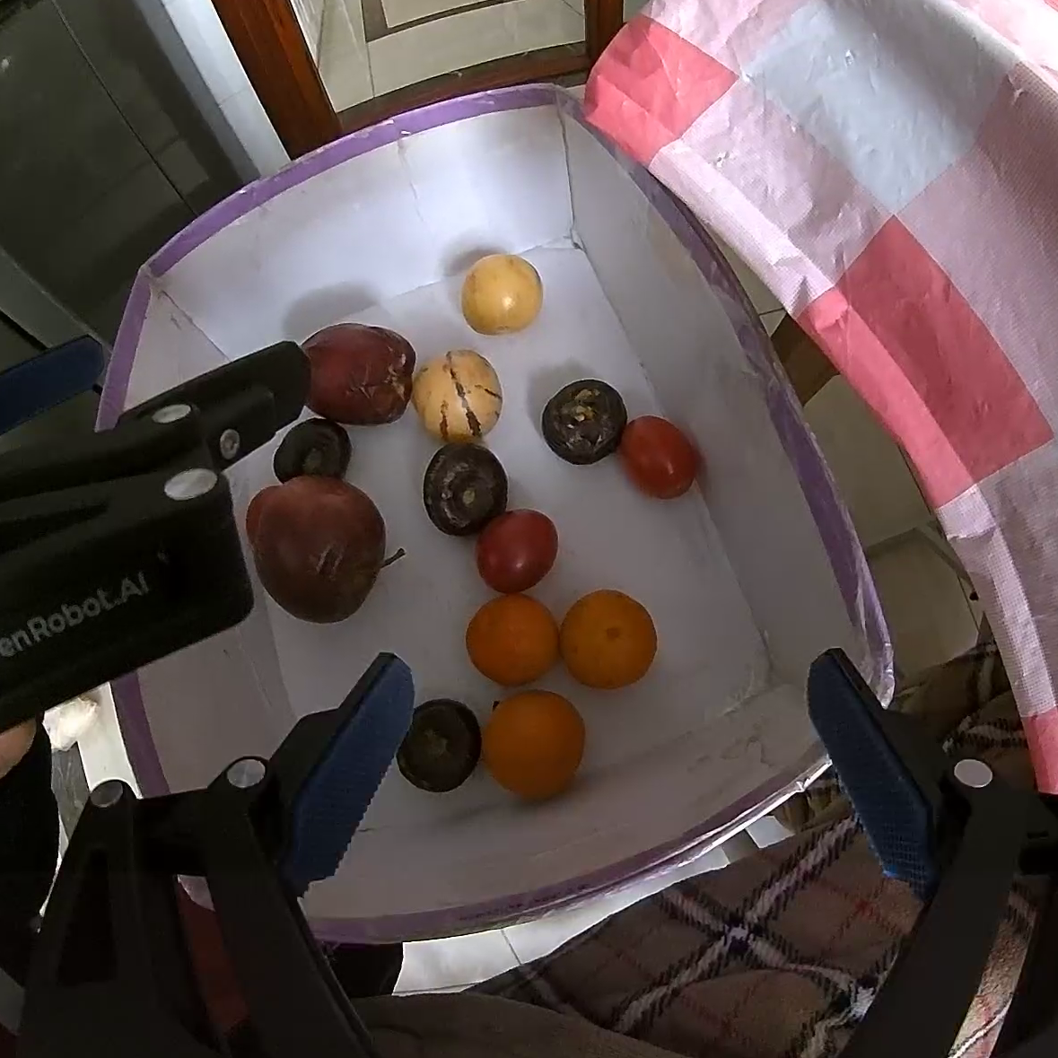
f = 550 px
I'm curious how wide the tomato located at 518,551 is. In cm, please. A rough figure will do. 4
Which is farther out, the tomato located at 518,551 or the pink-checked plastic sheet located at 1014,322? tomato
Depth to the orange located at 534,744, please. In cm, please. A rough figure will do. 21
